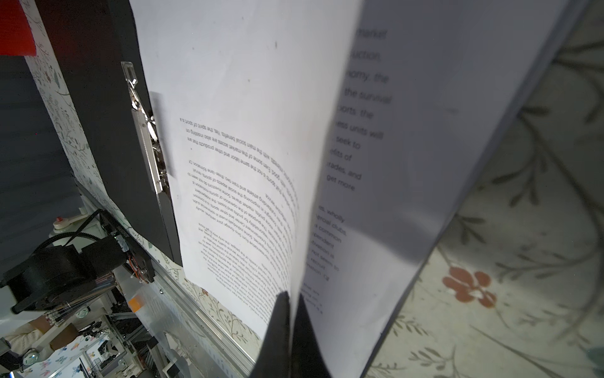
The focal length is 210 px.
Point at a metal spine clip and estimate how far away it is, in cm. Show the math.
Position in the image: (143, 121)
Endpoints: (129, 62), (162, 191)
Span in the image = √((162 − 129)² + (191 − 62)²) = 133 px
Physical span ≈ 11.0 cm
Depth = focal length × physical span ÷ span in the image = 210 × 11.0 ÷ 133 = 17.4 cm
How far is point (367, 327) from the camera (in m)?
0.13
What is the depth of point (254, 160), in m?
0.13
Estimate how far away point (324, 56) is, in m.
0.09
